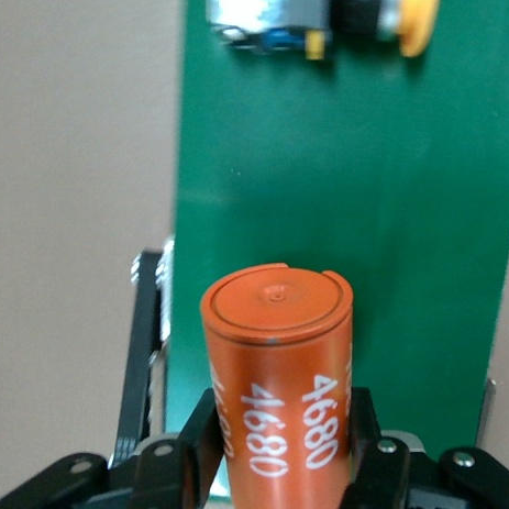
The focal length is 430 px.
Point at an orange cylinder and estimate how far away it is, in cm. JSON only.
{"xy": [278, 321], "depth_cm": 11.2}
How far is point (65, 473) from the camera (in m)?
0.103
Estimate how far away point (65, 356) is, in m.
0.266
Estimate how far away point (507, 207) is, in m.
0.185
